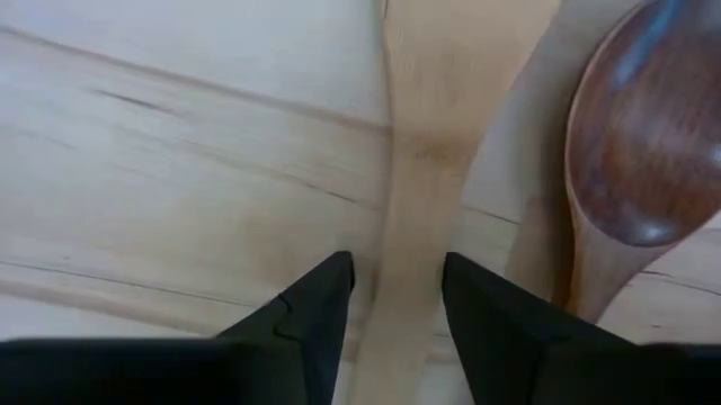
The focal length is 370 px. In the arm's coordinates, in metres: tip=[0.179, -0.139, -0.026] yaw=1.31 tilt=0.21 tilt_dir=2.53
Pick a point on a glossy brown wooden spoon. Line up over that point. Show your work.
Glossy brown wooden spoon: at (642, 146)
Where the gripper would land: (396, 266)
Gap right in the picture: about 0.056 m
Gap up in the picture: about 0.036 m
Picture right, in the arm's axes = (cos(yaw), sin(yaw)) = (cos(1.31), sin(1.31)) = (0.258, 0.966)
Picture up, in the arm's axes = (-sin(yaw), cos(yaw)) = (-0.966, 0.258)
Move = gap right * picture right + gap up * picture up = 0.056 * (0.258, 0.966) + 0.036 * (-0.966, 0.258) = (-0.020, 0.063) m
Target = tip + move = (0.179, -0.139) + (-0.020, 0.063) = (0.159, -0.076) m
Length of the move = sqrt((-0.020)^2 + 0.063^2) = 0.066 m
Already lined up (within 0.02 m)? 0.066 >= 0.02, so no
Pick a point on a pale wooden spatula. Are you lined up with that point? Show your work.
Pale wooden spatula: at (423, 179)
Where the gripper would land: (396, 266)
Gap right in the picture: about 0.004 m
Gap up in the picture: about 0.026 m
Picture right, in the arm's axes = (cos(yaw), sin(yaw)) = (cos(1.31), sin(1.31)) = (0.258, 0.966)
Picture up, in the arm's axes = (-sin(yaw), cos(yaw)) = (-0.966, 0.258)
Move = gap right * picture right + gap up * picture up = 0.004 * (0.258, 0.966) + 0.026 * (-0.966, 0.258) = (-0.024, 0.011) m
Target = tip + move = (0.179, -0.139) + (-0.024, 0.011) = (0.155, -0.128) m
Length of the move = sqrt((-0.024)^2 + 0.011^2) = 0.026 m
Lined up (within 0.02 m)? 0.026 >= 0.02, so no
